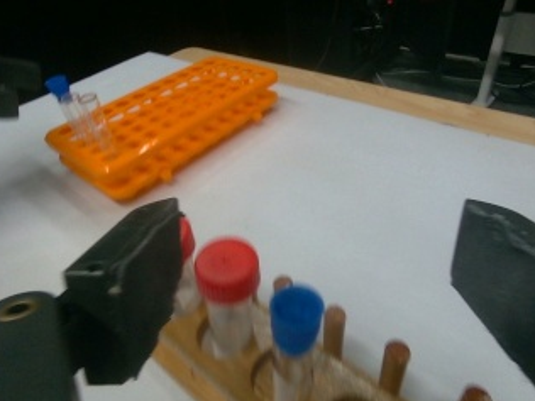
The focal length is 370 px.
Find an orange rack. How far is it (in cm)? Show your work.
Location: (175, 117)
Edge pixels: (74, 172), (276, 77)
Apparent span = √((276 − 74)² + (172 − 77)²) = 223 px
True span ≈ 24.5 cm
Depth = focal length × true span / apparent span = 370 × 24.5 / 223 = 40.7 cm
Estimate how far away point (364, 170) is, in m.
0.359
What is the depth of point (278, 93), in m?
0.505
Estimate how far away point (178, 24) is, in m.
1.505
